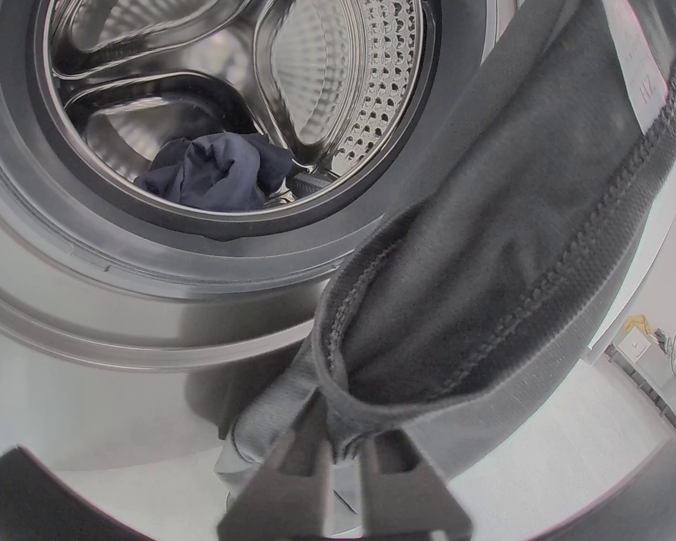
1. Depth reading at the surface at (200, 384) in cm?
16.6
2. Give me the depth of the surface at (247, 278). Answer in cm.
13.9
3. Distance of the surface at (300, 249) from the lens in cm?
15.9
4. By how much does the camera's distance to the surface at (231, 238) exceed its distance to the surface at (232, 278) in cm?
3.6
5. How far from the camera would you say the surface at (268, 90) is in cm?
29.6
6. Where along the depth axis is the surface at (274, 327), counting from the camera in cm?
18.4
